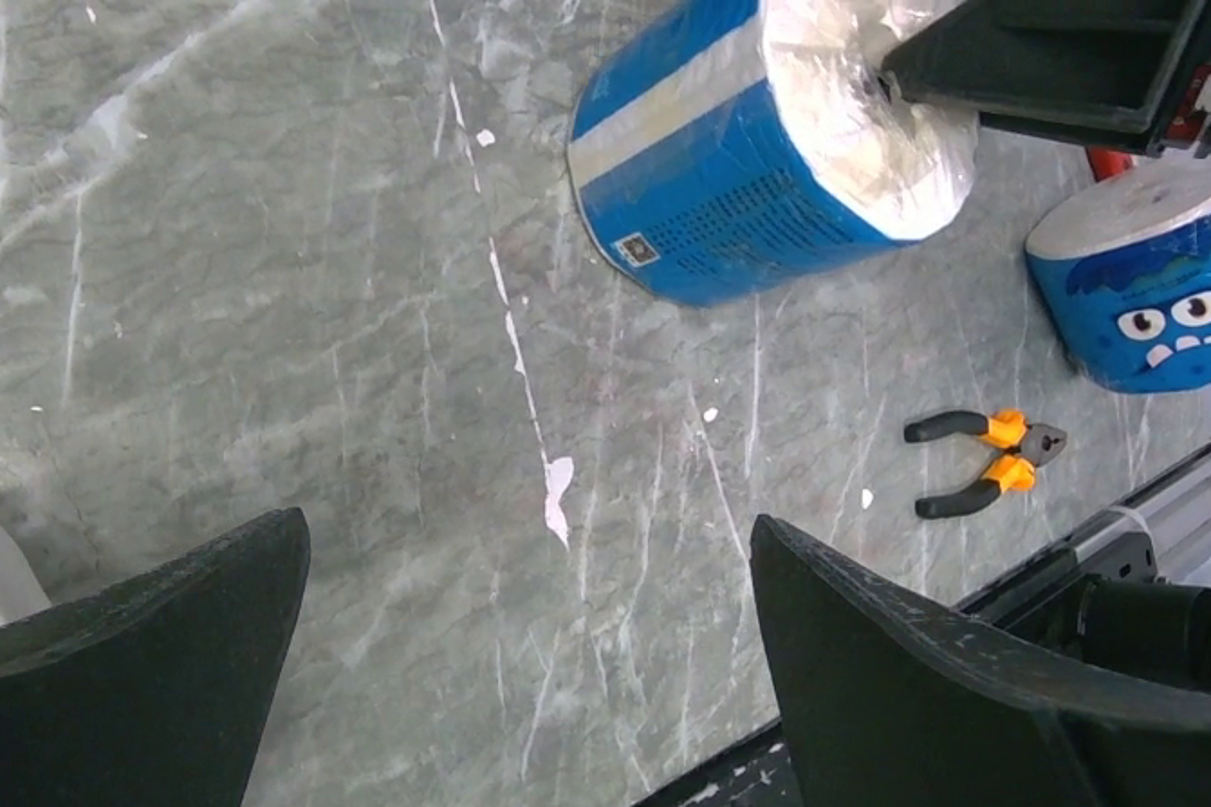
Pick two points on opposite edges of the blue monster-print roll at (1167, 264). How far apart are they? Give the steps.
True size: about 13.2 cm
Edges: (1133, 169), (1209, 382)
Size in the image = sqrt((1209 - 1133)^2 + (382 - 169)^2) = 226 px
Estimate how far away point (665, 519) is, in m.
0.313
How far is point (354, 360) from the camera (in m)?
0.252
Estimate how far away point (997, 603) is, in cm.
43.1
